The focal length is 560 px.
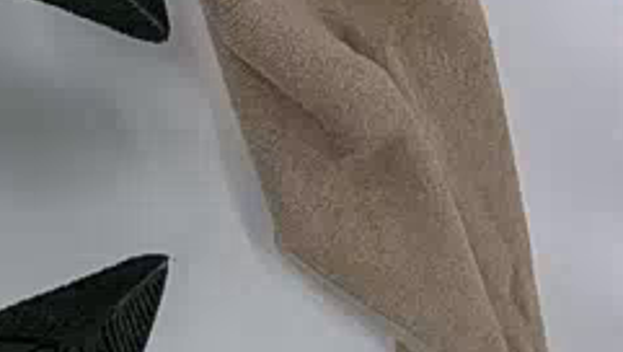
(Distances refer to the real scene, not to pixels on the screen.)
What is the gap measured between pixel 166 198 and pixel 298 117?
2.68 inches

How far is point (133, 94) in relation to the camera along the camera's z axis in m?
0.231

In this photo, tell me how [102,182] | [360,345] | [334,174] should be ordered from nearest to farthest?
1. [102,182]
2. [334,174]
3. [360,345]

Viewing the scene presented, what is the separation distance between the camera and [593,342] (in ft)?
1.637

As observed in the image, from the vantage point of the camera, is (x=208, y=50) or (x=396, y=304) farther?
(x=396, y=304)

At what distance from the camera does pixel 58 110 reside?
21.6cm

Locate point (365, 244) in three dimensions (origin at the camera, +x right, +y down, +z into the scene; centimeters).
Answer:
(2.9, 3.5, 29.2)

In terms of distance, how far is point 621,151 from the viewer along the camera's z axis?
477mm

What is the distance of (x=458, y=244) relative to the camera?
31.5 cm

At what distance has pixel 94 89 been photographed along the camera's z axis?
222mm

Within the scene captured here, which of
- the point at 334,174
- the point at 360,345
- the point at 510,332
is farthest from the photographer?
the point at 510,332

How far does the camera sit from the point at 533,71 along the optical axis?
15.18 inches

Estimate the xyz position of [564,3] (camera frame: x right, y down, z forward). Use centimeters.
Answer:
(19.0, -12.9, 39.5)

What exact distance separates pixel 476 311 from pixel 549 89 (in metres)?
0.178

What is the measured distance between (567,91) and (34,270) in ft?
1.216

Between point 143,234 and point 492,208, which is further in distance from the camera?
point 492,208

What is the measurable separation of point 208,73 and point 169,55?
0.060 feet

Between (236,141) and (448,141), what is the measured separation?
13.0 centimetres

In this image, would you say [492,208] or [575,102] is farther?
[575,102]

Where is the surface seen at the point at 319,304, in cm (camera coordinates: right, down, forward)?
(0.5, 6.7, 29.9)

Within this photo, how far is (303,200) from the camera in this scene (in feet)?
0.889

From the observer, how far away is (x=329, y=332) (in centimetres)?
30.5

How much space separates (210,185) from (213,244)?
2.7cm
